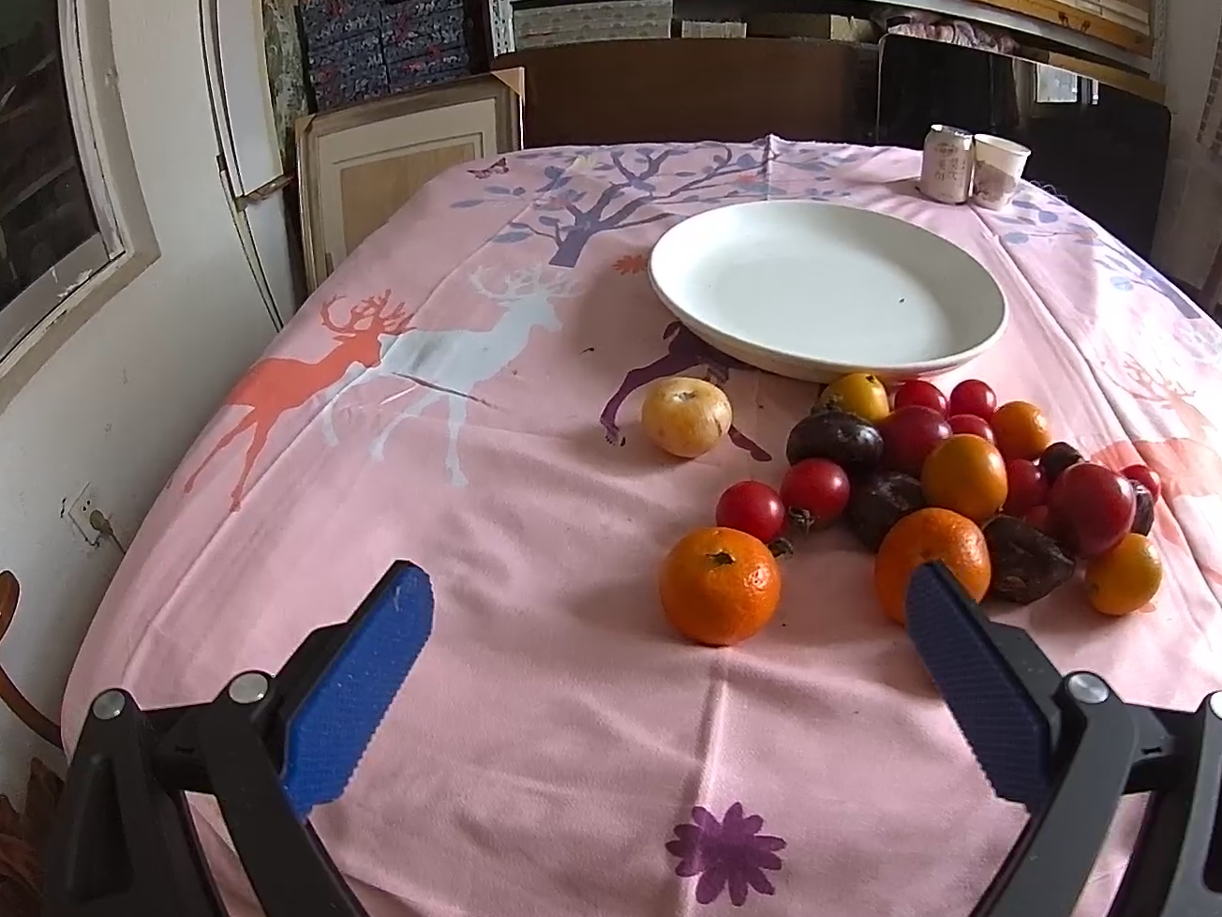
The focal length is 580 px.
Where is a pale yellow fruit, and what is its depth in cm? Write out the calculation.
Location: (686, 415)
Opposite edges: (640, 412), (732, 423)
Size in pixels = √((732 - 640)² + (423 - 412)²) = 93 px
Actual size ≈ 4.5 cm
Depth = focal length × actual size / size in pixels = 580 × 4.5 / 93 = 28.1 cm
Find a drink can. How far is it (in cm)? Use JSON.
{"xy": [946, 162], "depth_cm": 59.4}
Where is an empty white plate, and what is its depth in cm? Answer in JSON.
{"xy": [828, 289], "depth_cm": 41.8}
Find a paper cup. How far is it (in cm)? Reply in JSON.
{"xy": [1000, 167], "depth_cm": 57.1}
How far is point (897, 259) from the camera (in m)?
0.45
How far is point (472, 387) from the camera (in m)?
0.34
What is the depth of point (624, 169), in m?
0.70
